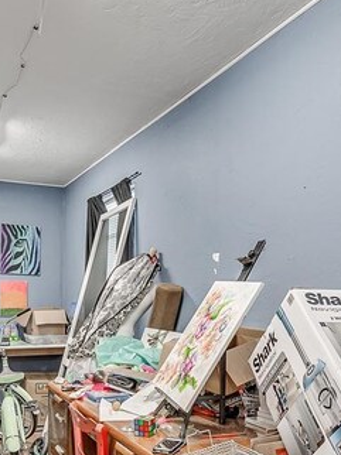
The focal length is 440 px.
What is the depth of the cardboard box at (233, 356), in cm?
195.8
